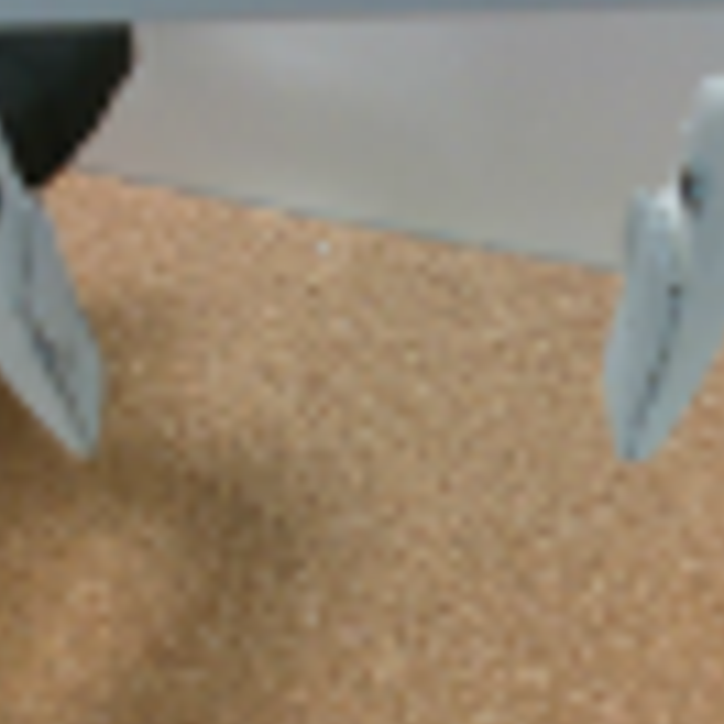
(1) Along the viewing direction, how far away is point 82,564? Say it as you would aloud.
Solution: thirty-three centimetres
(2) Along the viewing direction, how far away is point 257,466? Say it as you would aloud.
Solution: thirty-six centimetres
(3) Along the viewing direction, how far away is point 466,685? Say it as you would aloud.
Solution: thirty centimetres
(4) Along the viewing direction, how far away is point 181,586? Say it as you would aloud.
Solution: thirty-two centimetres
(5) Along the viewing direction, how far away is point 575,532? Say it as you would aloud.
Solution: thirty-four centimetres
